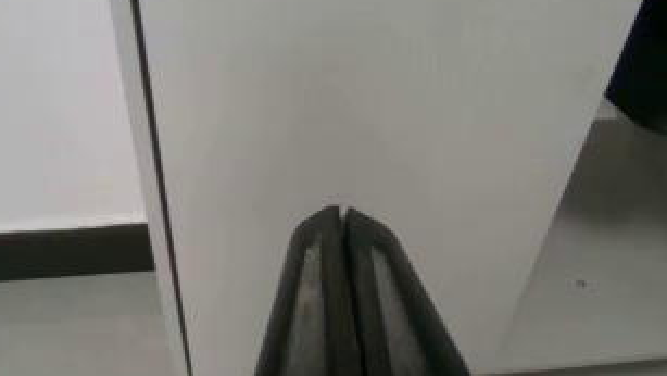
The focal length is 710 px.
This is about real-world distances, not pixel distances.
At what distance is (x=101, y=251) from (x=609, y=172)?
0.558 metres

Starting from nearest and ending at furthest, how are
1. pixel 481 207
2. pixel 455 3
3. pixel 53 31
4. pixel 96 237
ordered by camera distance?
1. pixel 455 3
2. pixel 481 207
3. pixel 53 31
4. pixel 96 237

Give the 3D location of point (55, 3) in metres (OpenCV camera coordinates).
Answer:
(-0.239, -0.158, 0.609)

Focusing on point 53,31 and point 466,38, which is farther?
point 53,31

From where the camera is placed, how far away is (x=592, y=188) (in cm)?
76.1

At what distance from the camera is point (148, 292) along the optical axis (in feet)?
2.550

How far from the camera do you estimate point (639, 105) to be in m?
0.503

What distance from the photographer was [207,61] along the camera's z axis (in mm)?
352

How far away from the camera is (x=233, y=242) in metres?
0.434

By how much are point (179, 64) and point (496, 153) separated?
19.2 centimetres

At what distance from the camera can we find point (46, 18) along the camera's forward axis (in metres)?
0.615

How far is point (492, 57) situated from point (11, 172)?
52.1 centimetres

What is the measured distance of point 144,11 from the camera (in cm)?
32.9

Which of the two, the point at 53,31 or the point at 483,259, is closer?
the point at 483,259

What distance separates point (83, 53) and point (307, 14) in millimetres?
364

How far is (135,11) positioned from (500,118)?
207 millimetres

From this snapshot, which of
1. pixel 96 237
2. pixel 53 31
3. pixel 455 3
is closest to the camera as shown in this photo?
pixel 455 3

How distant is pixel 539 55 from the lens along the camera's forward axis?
38.8 centimetres

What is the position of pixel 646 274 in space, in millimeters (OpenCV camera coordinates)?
(297, 84, 687)

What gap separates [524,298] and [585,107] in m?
0.278

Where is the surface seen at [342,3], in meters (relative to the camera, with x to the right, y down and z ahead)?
(0.003, -0.086, 0.347)

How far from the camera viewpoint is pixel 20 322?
0.738 meters

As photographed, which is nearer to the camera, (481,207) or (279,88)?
(279,88)
